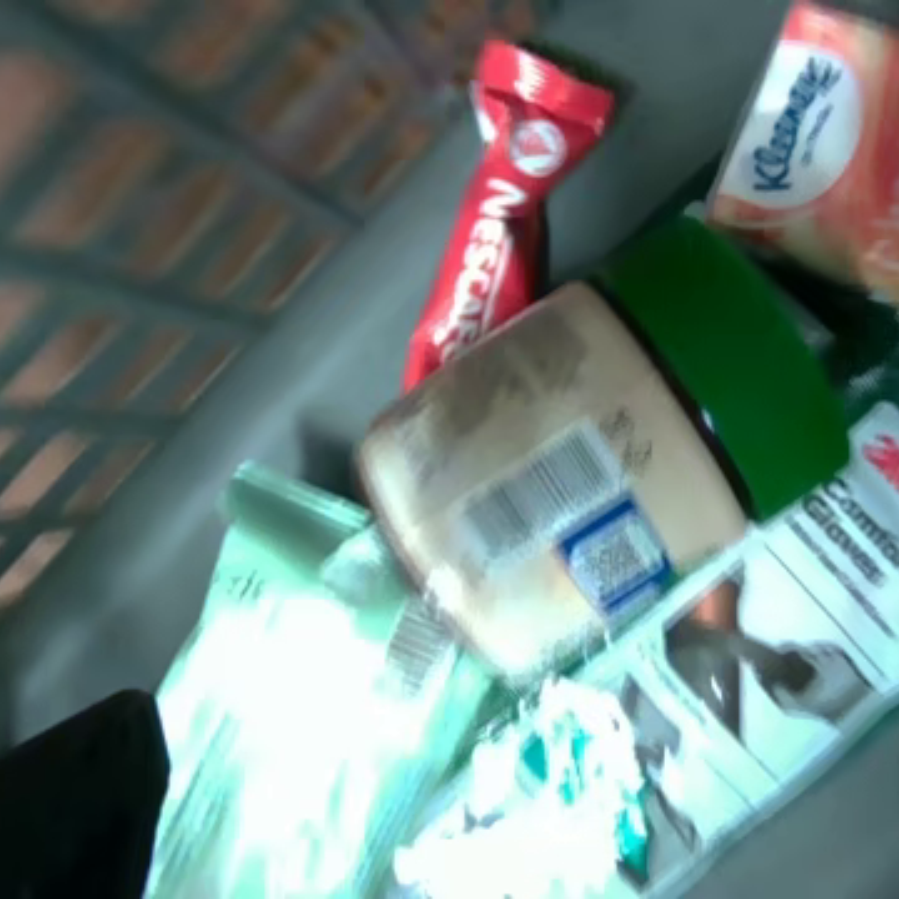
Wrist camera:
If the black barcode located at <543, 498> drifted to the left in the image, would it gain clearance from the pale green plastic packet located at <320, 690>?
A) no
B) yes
A) no
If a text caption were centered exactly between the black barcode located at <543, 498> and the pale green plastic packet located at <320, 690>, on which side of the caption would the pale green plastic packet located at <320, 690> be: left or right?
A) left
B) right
A) left
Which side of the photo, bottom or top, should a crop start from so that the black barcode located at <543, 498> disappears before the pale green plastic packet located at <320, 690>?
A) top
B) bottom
A) top
